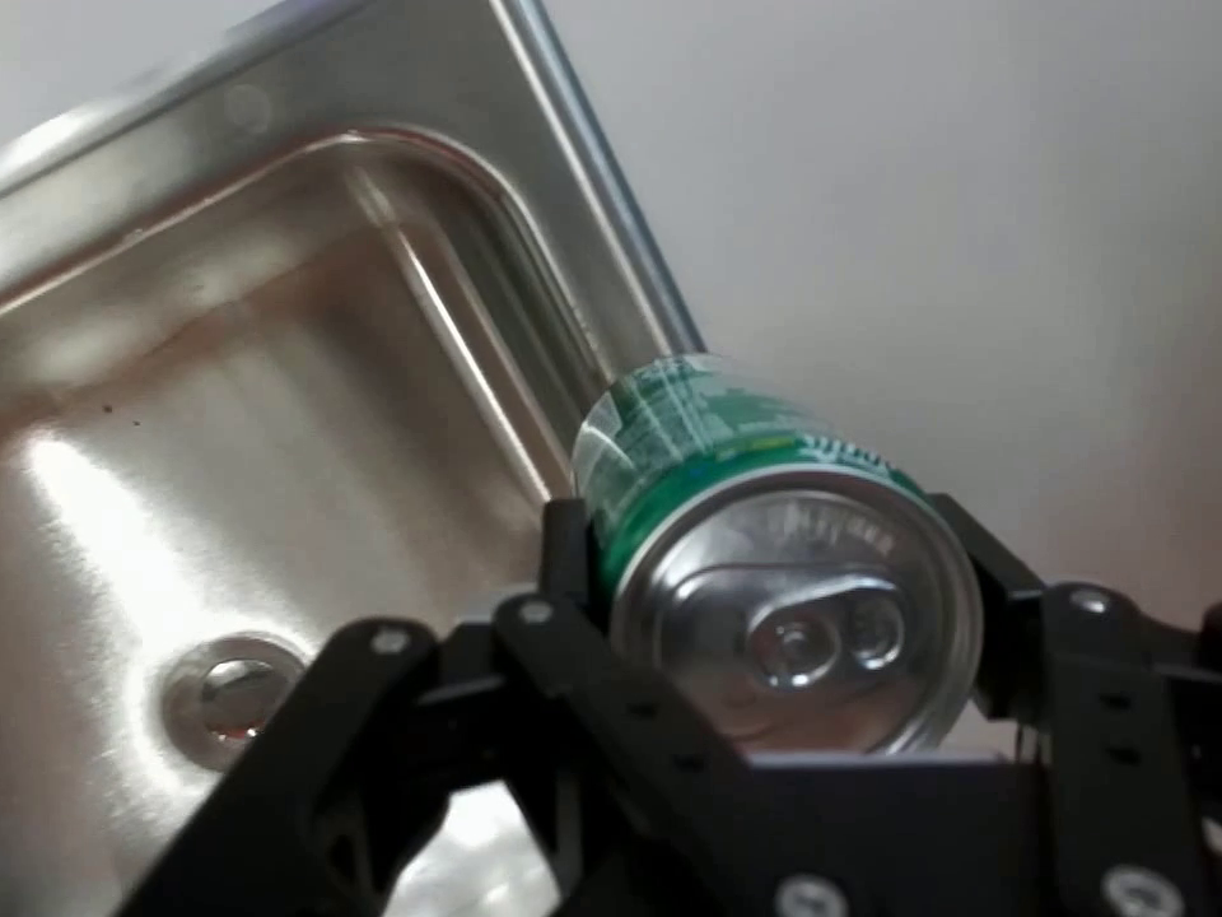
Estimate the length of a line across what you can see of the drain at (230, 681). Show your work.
True size ≈ 4.9 cm
Opposite edges: (178, 747), (266, 637)
Size in pixels = √((266 - 178)² + (747 - 637)²) = 141 px
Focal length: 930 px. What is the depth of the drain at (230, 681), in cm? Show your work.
Depth = focal length · true size / size in pixels = 930 · 4.9 / 141 = 32.3 cm
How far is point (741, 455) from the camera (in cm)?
14.1
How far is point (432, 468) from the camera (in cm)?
29.6
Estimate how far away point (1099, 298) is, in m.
0.313
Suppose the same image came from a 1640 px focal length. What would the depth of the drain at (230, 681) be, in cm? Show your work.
Depth = focal length · true size / size in pixels = 1640 · 4.9 / 141 = 57.0 cm
